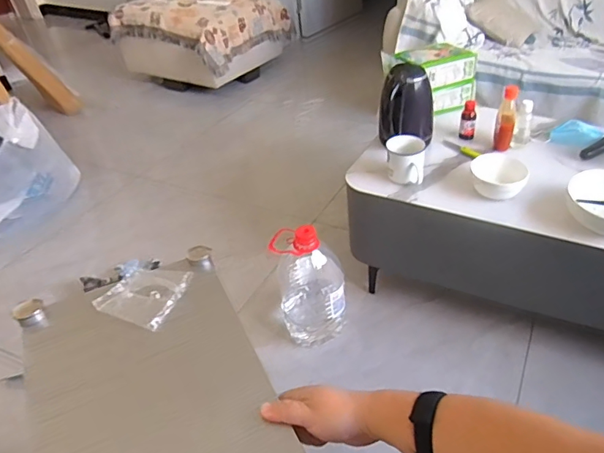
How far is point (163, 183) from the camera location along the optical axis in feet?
7.00

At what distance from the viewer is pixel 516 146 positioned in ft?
4.14

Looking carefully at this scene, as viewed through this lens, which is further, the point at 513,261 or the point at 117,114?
the point at 117,114

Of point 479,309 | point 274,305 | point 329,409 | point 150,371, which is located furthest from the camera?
point 274,305

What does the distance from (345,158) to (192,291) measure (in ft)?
5.02

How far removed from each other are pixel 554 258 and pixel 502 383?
0.39m

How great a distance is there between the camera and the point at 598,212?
96.0 centimetres

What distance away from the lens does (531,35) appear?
6.594ft

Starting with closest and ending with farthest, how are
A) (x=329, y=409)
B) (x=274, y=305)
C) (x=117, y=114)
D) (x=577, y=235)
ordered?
(x=329, y=409), (x=577, y=235), (x=274, y=305), (x=117, y=114)

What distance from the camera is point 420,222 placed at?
1146 mm

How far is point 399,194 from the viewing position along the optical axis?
1115mm

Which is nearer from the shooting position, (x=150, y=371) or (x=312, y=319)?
(x=150, y=371)

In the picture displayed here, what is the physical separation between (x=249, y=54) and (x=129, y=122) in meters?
0.71

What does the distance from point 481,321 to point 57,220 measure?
151.4cm

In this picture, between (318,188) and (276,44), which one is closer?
(318,188)

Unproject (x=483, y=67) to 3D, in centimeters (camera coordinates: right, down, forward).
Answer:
(72.5, -63.7, 180.3)

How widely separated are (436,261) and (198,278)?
713 mm

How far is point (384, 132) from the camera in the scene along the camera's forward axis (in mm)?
1204

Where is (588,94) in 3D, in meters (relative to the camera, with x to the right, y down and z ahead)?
(1.103, -0.511, 1.671)

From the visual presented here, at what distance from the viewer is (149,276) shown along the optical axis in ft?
2.23

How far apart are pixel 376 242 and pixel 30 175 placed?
1.20 meters

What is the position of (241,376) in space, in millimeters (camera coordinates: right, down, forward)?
(-67, 176, 573)

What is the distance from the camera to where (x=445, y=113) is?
130.3 centimetres
